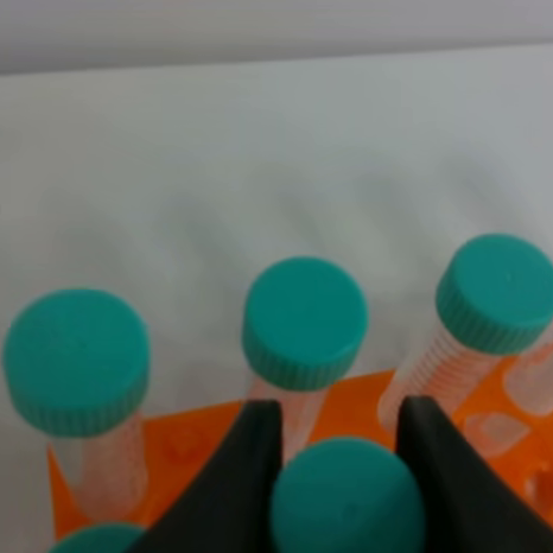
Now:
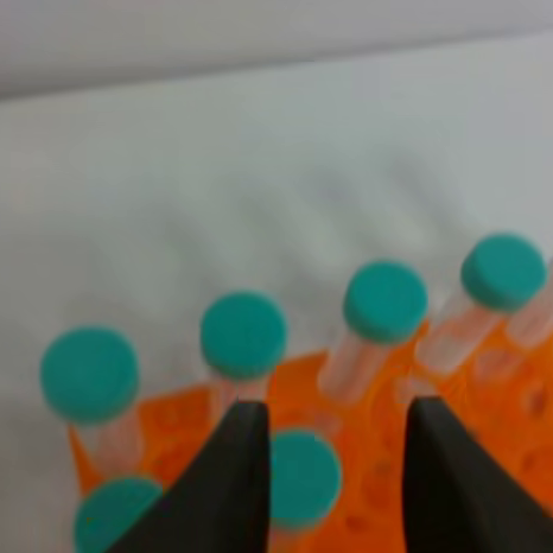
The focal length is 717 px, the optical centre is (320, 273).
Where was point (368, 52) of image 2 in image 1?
[428, 50]
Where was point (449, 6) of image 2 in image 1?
[523, 1]
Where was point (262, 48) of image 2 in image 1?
[311, 34]
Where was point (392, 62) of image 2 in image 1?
[455, 62]
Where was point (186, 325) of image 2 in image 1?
[208, 339]
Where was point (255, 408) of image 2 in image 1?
on the gripper
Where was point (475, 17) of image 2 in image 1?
[550, 17]
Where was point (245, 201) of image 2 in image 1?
[284, 200]
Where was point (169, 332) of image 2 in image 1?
[186, 346]
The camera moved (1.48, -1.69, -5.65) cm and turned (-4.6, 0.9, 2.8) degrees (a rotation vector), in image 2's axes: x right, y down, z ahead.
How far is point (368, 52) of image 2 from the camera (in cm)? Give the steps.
In image 1: (428, 50)
Lens distortion: small
With the camera's turn undone = (428, 50) rotated by (4.6, -0.9, -2.8) degrees = (407, -19)
Disparity in y = -19 − 52 = -71 px
Pixels from centre = -19 − 273 = -292 px
Depth = (focal length × move down − pixels from centre × move ahead) ÷ disparity = (717 × (-1.69) − (-292) × (-5.65)) ÷ (-71) = (-1211.73 − 1649.8) ÷ (-71) = -2861.53 ÷ (-71) = 40.3 cm
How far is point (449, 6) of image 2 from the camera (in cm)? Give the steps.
In image 1: (523, 1)
Lens distortion: small
With the camera's turn undone = (523, 1) rotated by (4.6, -0.9, -2.8) degrees = (502, -75)
Disparity in y = -75 − 6 = -81 px
Pixels from centre = -75 − 273 = -348 px
Depth = (focal length × move down − pixels from centre × move ahead) ÷ disparity = (717 × (-1.69) − (-348) × (-5.65)) ÷ (-81) = (-1211.73 − 1966.2) ÷ (-81) = -3177.93 ÷ (-81) = 39.2 cm
